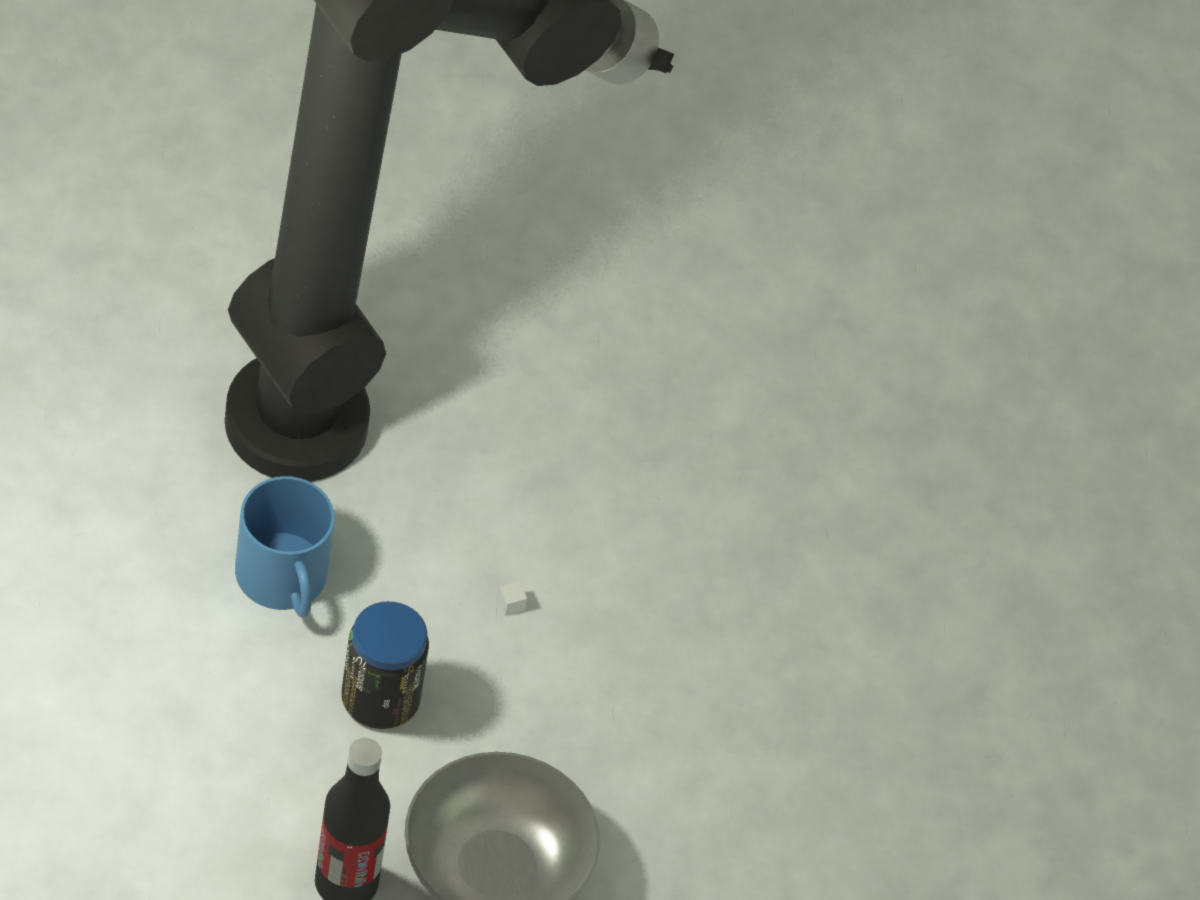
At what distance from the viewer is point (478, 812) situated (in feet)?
17.00

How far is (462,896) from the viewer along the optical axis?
5.13m

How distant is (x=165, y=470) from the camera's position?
5375 millimetres

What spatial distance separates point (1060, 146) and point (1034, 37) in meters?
0.15

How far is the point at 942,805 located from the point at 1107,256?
701 millimetres

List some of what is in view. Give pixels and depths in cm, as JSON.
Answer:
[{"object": "bowl", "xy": [501, 831], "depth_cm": 517.9}, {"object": "jar", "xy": [385, 665], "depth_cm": 514.0}]

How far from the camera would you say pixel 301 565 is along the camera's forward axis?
5.23 meters

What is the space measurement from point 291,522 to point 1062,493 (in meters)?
0.78

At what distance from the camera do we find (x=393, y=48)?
4.88 meters

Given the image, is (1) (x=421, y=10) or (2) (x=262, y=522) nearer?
(1) (x=421, y=10)

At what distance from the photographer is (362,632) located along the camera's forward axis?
16.903 ft

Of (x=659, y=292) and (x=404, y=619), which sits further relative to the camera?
(x=659, y=292)

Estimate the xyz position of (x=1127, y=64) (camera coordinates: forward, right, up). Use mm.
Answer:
(5807, 558, 408)

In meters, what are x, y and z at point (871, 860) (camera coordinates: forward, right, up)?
(5.211, 0.258, -0.389)

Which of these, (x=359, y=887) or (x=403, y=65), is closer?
(x=359, y=887)

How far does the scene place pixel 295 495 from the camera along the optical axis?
17.354 feet

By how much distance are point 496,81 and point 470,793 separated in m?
0.88

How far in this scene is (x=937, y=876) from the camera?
5209 mm
